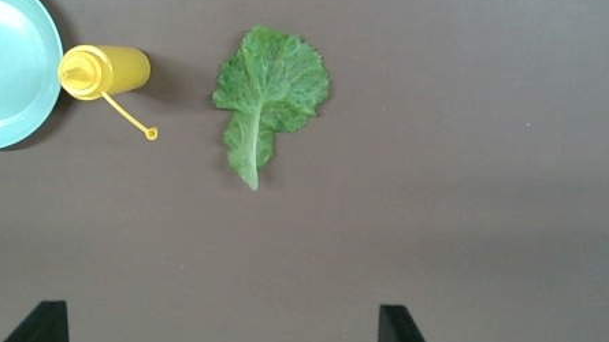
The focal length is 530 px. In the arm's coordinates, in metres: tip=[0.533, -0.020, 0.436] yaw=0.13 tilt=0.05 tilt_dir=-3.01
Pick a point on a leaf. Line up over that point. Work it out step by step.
Leaf: pixel (274, 84)
Going straight down, the gripper lands at: (267, 133)
Error right in the image ≈ 0.008 m
Error up in the image ≈ 0.054 m
Image right, in the arm's axes = (cos(yaw), sin(yaw)) = (cos(0.13), sin(0.13)) = (0.992, 0.130)
Image up, in the arm's axes = (-sin(yaw), cos(yaw)) = (-0.130, 0.992)
Move = error right · image right + error up · image up = 0.008 · (0.992, 0.130) + 0.054 · (-0.130, 0.992) = (0.001, 0.055) m
Target = tip + move = (0.533, -0.020) + (0.001, 0.055) = (0.534, 0.035) m
Length of the move = √(0.001² + 0.055²) = 0.055 m
Lined up before moving (within 0.02 m)? 0.055 ≥ 0.02, so no
